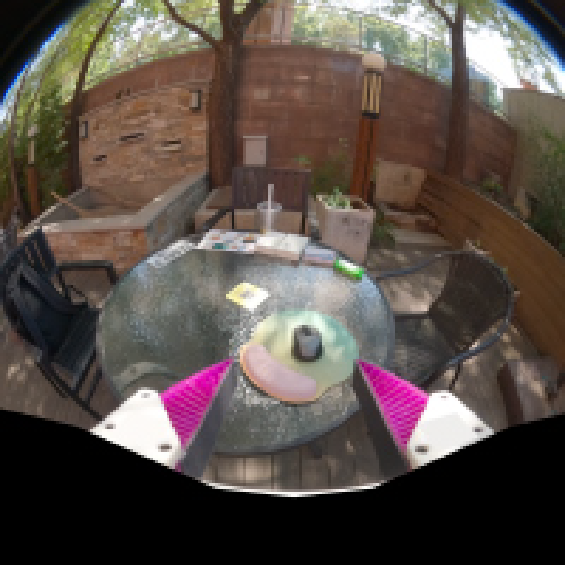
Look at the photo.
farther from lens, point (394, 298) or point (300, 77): point (300, 77)
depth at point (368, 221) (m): 1.98
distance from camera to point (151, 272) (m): 0.69
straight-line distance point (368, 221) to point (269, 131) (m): 2.17
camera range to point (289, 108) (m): 2.85
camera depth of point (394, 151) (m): 3.12
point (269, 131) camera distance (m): 3.06
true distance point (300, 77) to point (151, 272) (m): 3.43
